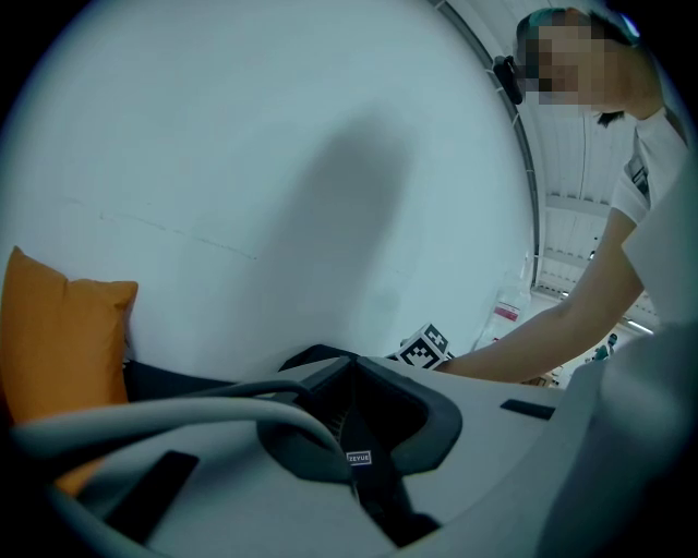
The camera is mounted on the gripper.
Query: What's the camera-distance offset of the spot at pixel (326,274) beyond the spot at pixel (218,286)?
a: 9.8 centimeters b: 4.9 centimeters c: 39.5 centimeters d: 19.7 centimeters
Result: a
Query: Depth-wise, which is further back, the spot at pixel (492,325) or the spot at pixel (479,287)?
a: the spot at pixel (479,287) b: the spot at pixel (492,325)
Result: b
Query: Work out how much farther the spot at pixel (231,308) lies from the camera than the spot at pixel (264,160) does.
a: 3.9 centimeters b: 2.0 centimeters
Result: a
